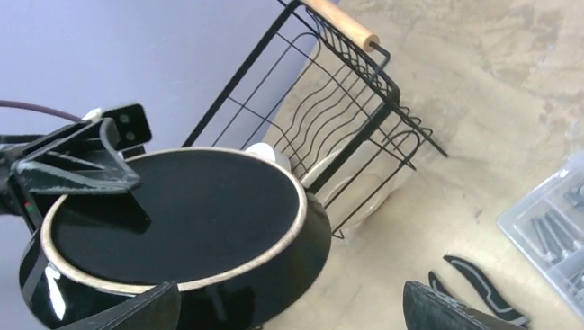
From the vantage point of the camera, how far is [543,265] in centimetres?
34.1

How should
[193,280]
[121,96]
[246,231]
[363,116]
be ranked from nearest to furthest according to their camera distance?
[193,280], [246,231], [363,116], [121,96]

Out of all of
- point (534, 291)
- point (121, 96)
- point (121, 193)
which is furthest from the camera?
point (121, 96)

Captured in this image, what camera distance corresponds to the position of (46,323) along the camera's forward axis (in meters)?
0.195

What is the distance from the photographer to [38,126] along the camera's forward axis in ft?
2.037

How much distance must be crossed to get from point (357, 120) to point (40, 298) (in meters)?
0.512

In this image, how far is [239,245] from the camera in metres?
0.231

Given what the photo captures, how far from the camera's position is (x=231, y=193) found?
277 mm

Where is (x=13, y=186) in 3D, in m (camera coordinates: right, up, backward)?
(-0.210, -0.016, -0.293)

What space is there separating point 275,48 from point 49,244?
0.640 meters

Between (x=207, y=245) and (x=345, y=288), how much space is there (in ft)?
1.124

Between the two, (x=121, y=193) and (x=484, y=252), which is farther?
(x=484, y=252)

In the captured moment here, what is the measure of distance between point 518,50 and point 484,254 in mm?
256

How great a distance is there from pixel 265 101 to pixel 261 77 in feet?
0.161

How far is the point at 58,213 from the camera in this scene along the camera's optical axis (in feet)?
0.822

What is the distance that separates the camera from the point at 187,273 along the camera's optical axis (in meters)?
0.208

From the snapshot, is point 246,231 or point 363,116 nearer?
point 246,231

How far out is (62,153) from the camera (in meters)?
0.295

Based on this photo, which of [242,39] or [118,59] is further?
[242,39]

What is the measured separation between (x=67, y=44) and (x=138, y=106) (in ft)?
1.036

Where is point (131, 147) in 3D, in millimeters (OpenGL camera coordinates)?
(-161, 18, -394)

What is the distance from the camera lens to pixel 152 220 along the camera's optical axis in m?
0.251

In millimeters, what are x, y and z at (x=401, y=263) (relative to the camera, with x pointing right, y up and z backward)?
(138, -123, -482)
